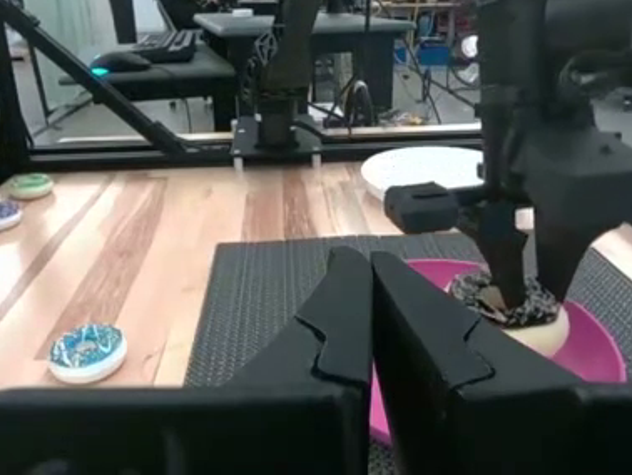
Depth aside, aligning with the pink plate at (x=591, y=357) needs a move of 15.7 cm to the right and 16.4 cm down.
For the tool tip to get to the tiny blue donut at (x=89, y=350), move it 16.0 cm to the left, 17.4 cm down and 19.7 cm forward.
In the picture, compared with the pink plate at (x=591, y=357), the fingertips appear higher.
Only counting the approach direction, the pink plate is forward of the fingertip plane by 17.8 cm.
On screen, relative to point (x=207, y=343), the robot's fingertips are higher.
